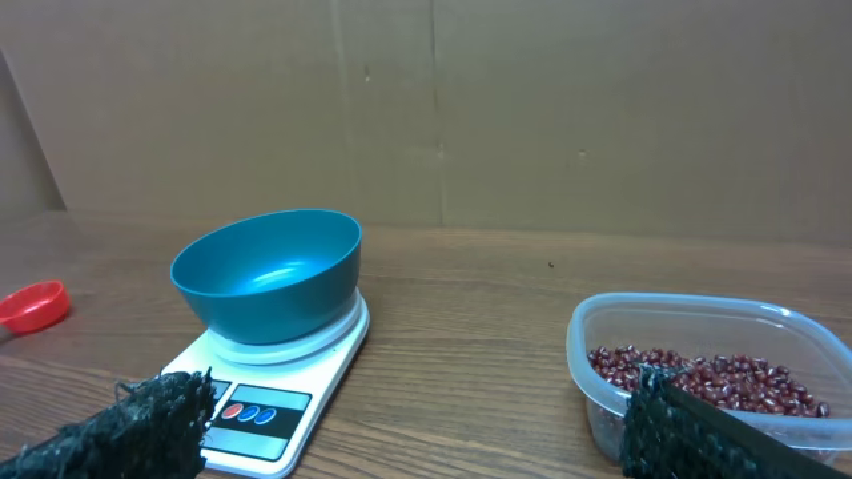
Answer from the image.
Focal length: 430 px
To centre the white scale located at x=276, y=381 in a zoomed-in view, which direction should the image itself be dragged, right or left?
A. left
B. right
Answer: B
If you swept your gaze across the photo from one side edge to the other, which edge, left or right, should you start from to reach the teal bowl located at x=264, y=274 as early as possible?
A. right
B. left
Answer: B
